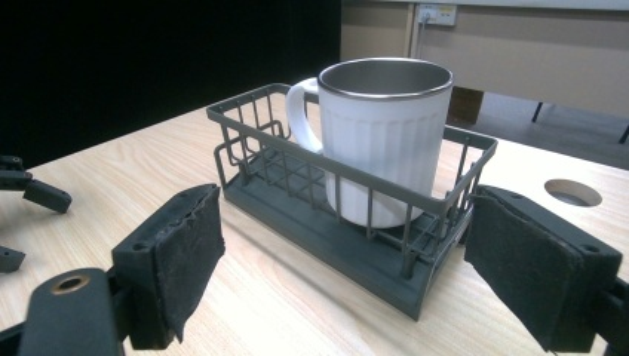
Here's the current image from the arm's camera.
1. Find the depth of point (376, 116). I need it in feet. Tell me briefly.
0.6 ft or so.
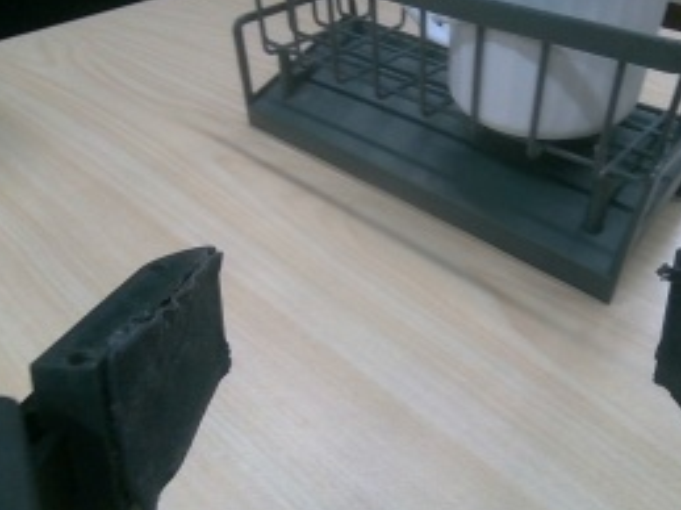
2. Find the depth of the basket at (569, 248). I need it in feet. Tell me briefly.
0.7 ft or so.
